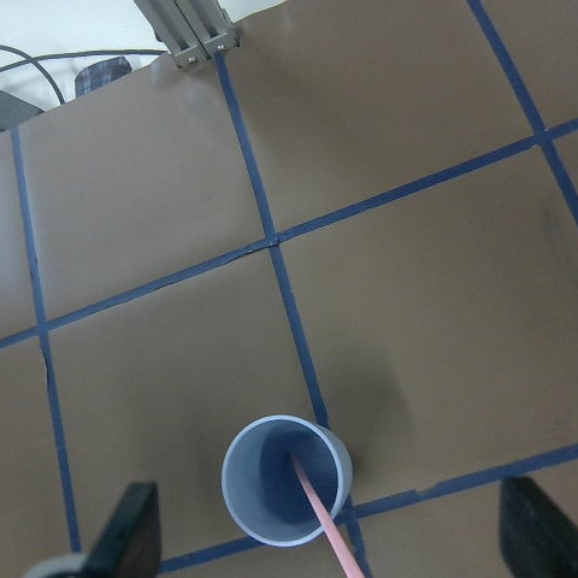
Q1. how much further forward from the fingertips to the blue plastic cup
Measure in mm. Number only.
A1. 234

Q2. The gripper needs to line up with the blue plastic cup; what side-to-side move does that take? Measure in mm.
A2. 27 to the left

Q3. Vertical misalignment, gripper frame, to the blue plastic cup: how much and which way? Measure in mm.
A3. 114 down

